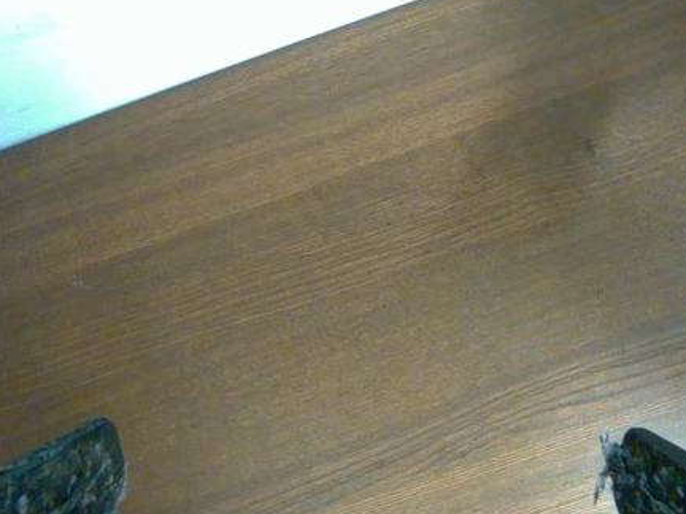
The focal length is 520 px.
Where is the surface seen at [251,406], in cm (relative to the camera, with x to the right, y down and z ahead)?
(-8.0, 13.4, 46.2)

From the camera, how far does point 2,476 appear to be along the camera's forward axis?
0.233 feet

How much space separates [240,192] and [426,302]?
206 mm

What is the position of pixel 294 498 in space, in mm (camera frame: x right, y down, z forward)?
(-41, 208, 441)

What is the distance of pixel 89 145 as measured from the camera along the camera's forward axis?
538mm

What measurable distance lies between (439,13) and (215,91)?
9.34 inches

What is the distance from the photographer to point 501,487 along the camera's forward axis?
41.8 centimetres

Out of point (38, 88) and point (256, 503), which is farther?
point (38, 88)

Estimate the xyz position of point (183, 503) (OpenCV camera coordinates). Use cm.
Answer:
(-13.9, 21.6, 45.4)

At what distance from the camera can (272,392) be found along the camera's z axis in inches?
18.19

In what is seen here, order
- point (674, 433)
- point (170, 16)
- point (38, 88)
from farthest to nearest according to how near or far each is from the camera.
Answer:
point (38, 88) > point (170, 16) > point (674, 433)

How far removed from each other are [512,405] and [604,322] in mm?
108

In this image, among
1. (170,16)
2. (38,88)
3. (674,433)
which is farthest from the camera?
(38,88)

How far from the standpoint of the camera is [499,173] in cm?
47.2

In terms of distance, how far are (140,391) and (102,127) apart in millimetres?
267

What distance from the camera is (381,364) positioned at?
45.3 cm

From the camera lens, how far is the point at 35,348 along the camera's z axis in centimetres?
50.3

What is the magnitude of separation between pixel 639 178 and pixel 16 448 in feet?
2.038

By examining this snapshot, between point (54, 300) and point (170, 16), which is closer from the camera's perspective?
point (170, 16)

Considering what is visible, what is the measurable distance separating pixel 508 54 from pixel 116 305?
447 millimetres

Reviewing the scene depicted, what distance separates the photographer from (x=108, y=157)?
0.532 m

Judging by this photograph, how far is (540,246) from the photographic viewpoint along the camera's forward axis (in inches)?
17.87

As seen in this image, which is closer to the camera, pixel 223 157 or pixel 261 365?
pixel 261 365
